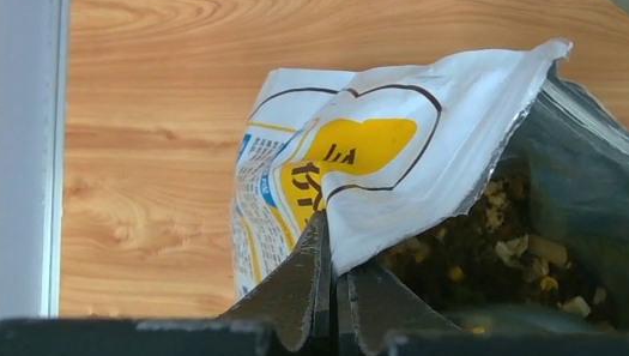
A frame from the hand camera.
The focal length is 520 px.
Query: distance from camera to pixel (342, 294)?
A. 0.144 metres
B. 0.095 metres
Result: B. 0.095 metres
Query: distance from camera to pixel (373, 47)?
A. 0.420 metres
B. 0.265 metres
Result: A. 0.420 metres
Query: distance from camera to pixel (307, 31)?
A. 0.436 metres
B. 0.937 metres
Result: A. 0.436 metres
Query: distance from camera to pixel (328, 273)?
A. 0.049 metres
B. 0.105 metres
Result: B. 0.105 metres
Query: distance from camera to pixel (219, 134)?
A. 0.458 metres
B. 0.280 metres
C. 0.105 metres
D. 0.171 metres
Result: A. 0.458 metres
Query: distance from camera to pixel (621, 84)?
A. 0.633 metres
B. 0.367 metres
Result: B. 0.367 metres
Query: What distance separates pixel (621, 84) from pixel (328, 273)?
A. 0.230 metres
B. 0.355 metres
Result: B. 0.355 metres
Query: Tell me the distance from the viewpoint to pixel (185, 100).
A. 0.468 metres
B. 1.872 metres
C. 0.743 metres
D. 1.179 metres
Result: A. 0.468 metres
